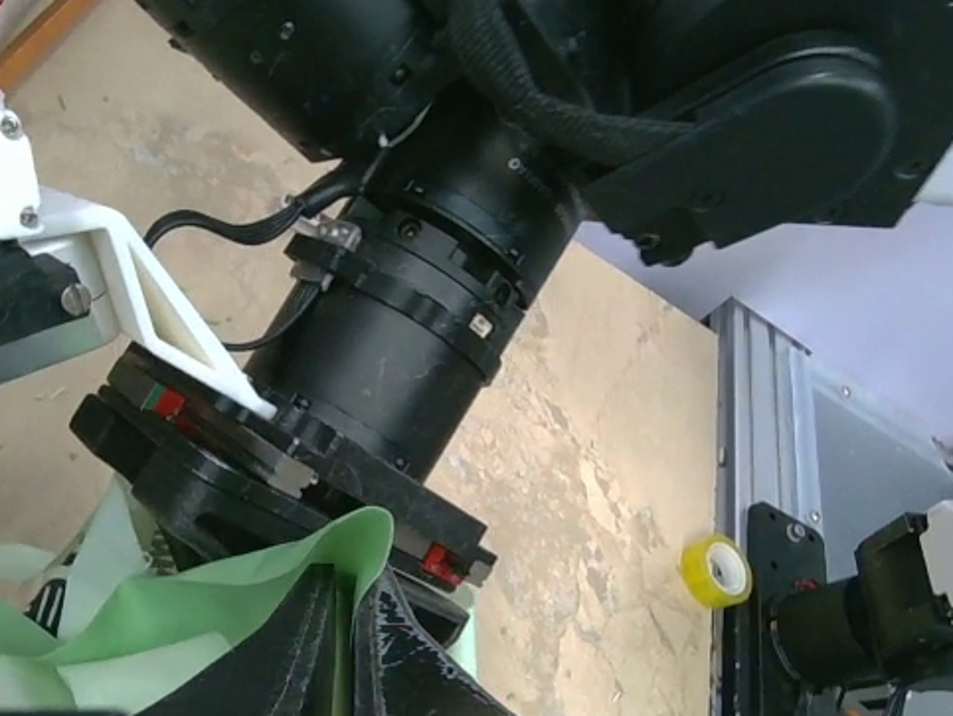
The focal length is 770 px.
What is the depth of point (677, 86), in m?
0.150
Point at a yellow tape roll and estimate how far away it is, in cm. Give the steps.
Location: (712, 564)
Edge pixels: (700, 540), (732, 603)
Span in the image = sqrt((732 - 700)**2 + (603 - 540)**2) = 71 px
True span ~ 4.5 cm
Depth = focal length * true span / span in the image = 770 * 4.5 / 71 = 48.8 cm
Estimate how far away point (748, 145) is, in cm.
14.7
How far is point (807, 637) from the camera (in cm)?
48.5
